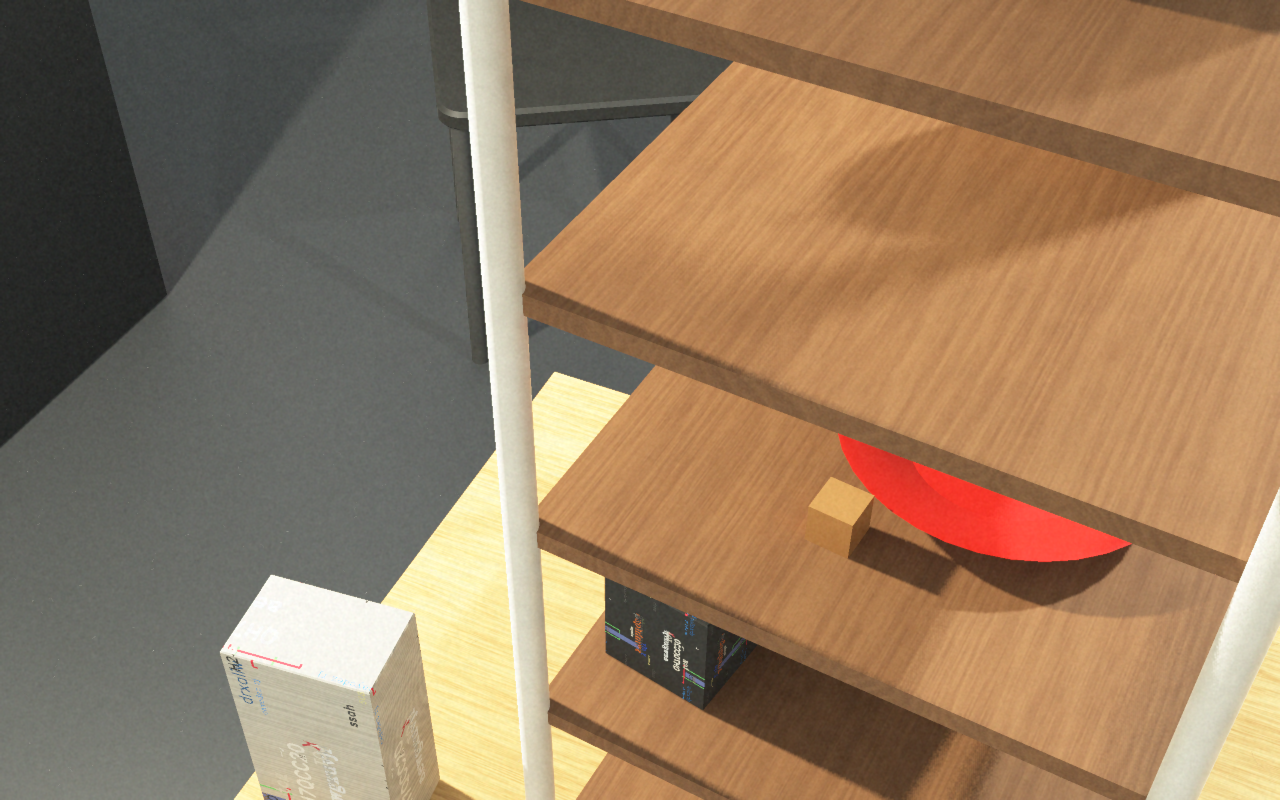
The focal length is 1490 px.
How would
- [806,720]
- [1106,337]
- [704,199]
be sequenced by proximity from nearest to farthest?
1. [1106,337]
2. [704,199]
3. [806,720]

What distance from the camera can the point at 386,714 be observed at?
0.842 metres

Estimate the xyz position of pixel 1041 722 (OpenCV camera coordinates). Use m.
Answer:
(0.172, 0.138, 0.638)

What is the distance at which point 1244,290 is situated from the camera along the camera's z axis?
24.51 inches

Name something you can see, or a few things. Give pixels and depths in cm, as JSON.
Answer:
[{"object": "box", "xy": [332, 696], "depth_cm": 82.4}]

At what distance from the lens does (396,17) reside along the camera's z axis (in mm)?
3174

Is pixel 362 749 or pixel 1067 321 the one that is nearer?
pixel 1067 321

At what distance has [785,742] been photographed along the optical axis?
31.60 inches

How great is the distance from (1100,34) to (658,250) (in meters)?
0.217

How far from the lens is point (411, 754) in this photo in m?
0.900

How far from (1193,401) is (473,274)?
173.4 centimetres

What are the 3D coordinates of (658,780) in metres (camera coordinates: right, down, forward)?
(0.012, 0.244, 0.954)

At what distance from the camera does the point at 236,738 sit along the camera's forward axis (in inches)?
72.37

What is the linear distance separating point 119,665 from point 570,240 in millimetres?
1484

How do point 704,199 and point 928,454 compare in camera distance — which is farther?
point 704,199

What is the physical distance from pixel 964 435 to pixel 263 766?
0.535 metres

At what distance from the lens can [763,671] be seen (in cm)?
83.7

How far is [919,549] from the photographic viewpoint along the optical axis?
0.710 meters
